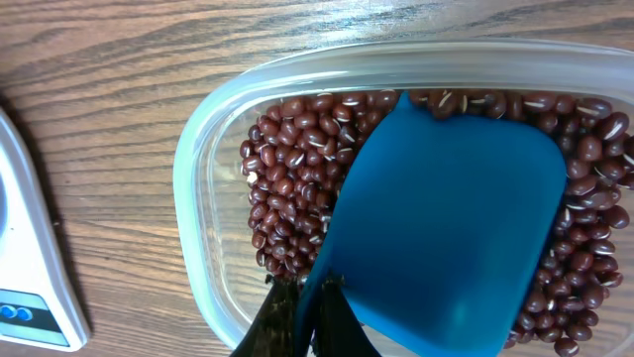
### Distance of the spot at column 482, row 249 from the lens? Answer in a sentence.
The spot at column 482, row 249 lies at roughly 0.094 metres from the camera.

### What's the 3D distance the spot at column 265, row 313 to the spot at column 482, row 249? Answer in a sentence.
The 3D distance between the spot at column 265, row 313 and the spot at column 482, row 249 comes to 0.065 metres.

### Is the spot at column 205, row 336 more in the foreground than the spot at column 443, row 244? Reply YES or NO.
NO

